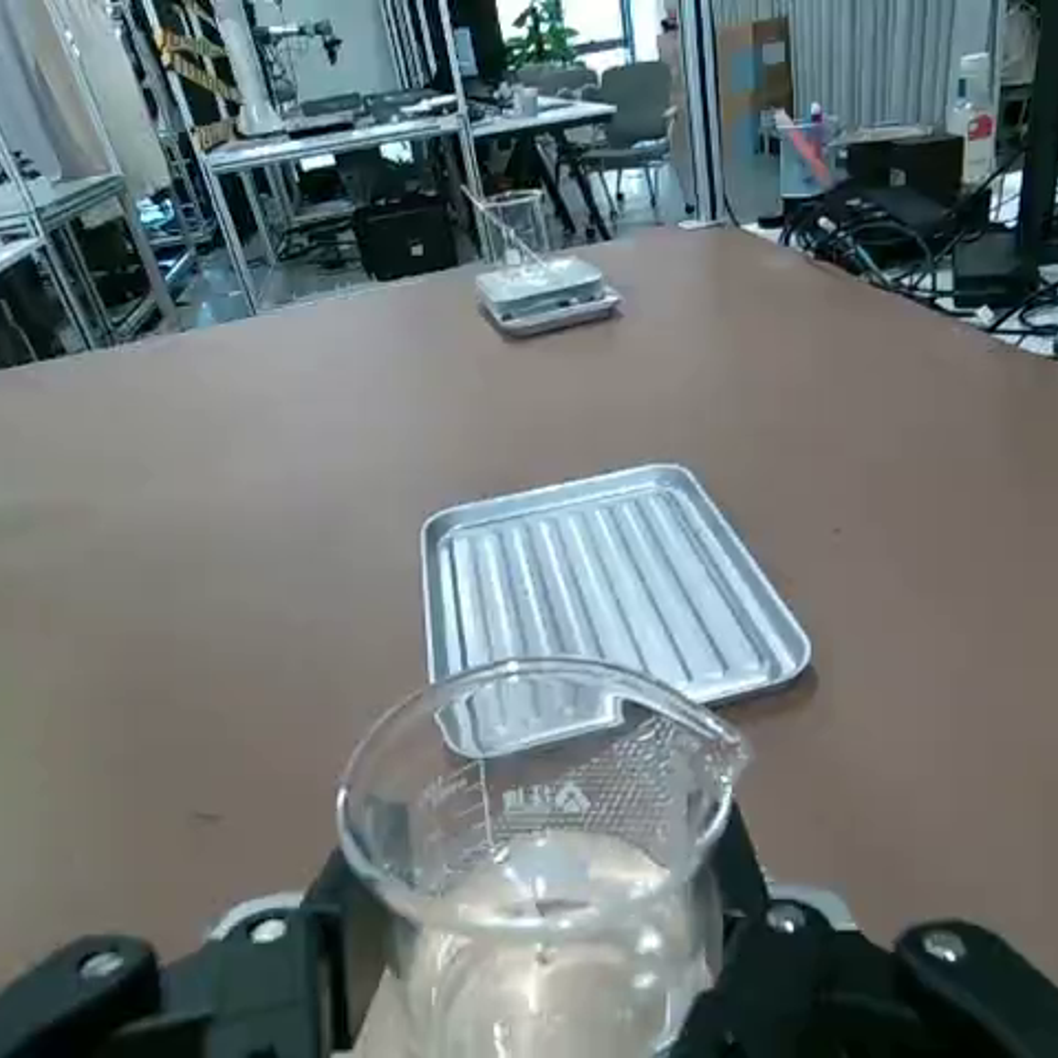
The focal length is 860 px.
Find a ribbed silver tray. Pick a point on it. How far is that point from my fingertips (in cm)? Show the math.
Where the fingertips would meet: at (555, 831), depth ≈ 15.6 cm
Ribbed silver tray: at (622, 567), depth ≈ 53.9 cm
Ahead = object depth - fingertip depth = 53.9 - 15.6 = 38.3 cm
Right of the fingertips ≈ 2.1 cm
Down from the fingertips ≈ -3.3 cm
Distance = √(ahead² + right² + down²) = √(38.3² + 2.1² + (-3.3)²) = 38.5 cm
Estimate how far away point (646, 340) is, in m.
0.926
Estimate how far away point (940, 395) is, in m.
0.710
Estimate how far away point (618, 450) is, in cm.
70.1
